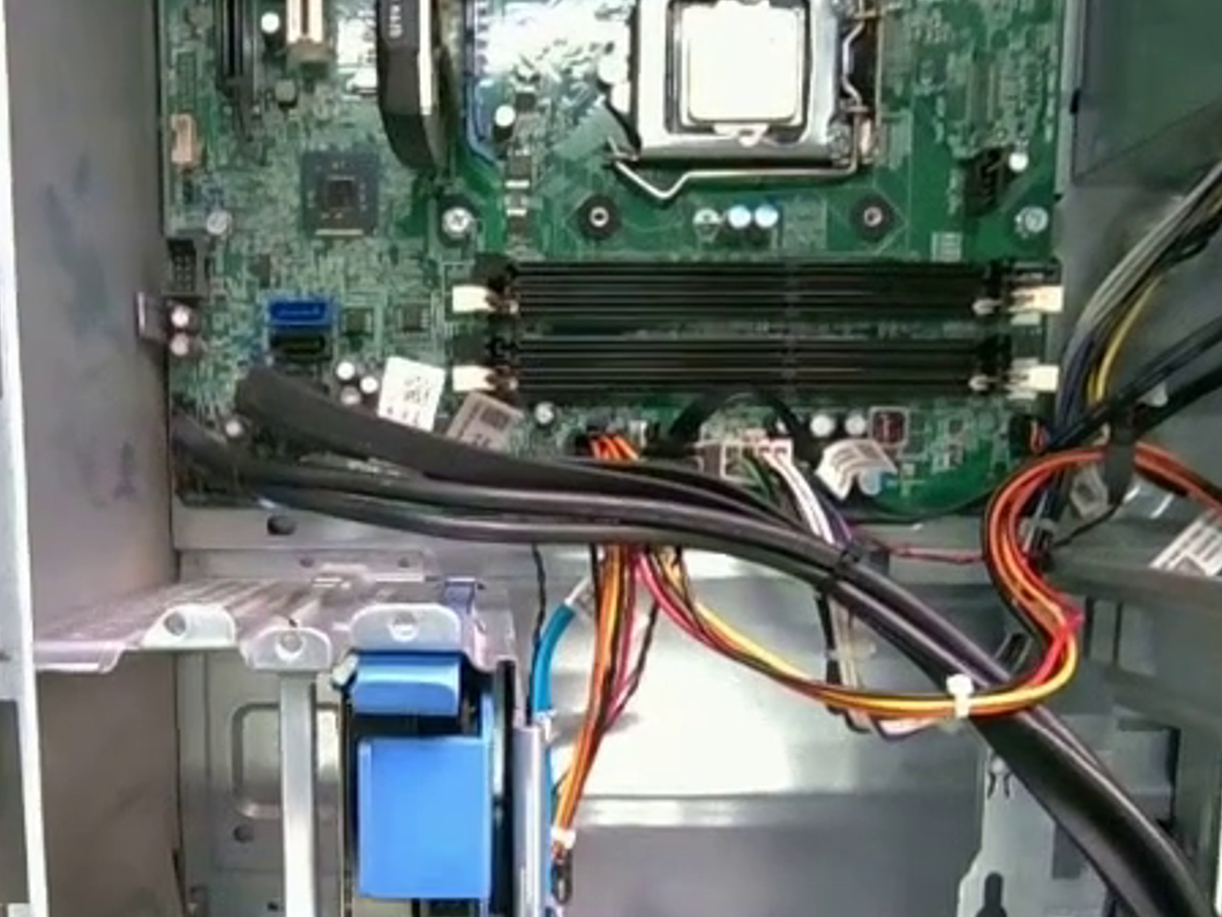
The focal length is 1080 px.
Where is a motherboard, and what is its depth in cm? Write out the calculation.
Location: (533, 195)
Edges: (167, 227), (1051, 227)
Size in the image = 1051 - 167 = 884 px
Real size: about 24.5 cm
Depth = focal length * real size / size in the image = 1080 * 24.5 / 884 = 29.9 cm
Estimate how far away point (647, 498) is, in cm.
24.6
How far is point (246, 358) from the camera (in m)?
0.303
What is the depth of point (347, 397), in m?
0.296
